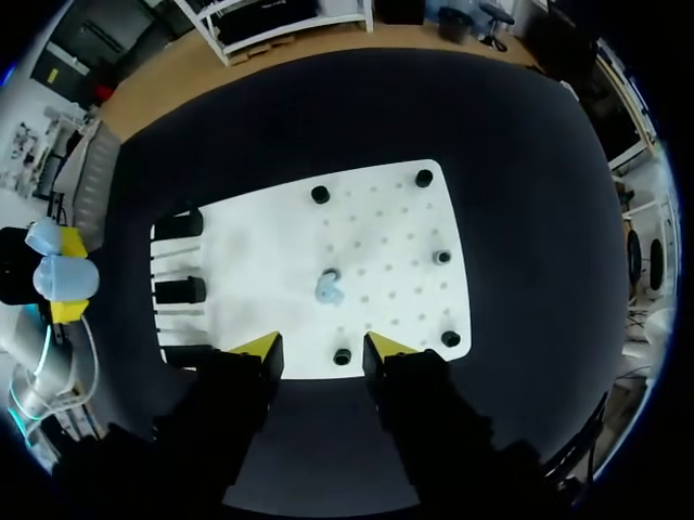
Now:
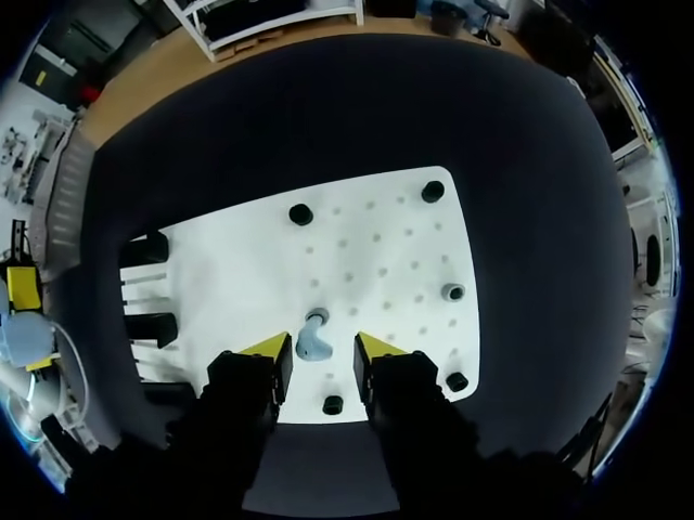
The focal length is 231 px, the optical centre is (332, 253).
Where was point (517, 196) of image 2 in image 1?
[500, 184]
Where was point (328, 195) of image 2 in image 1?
[341, 181]
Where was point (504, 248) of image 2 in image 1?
[488, 226]
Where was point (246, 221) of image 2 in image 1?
[274, 201]
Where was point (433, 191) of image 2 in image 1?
[424, 178]
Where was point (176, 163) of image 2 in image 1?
[207, 154]
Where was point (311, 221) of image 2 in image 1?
[328, 200]
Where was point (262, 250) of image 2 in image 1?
[287, 223]
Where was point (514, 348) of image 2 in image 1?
[502, 315]
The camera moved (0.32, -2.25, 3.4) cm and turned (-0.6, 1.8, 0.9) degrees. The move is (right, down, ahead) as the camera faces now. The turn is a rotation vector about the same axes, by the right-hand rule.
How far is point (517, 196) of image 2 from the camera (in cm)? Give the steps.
Match in image 1: (500, 184)
Lens distortion: too large to triangulate
Estimated depth ≈ 12.9 cm
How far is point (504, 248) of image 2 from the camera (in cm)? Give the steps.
Match in image 1: (488, 226)
Lens distortion: too large to triangulate
Estimated depth ≈ 12.8 cm
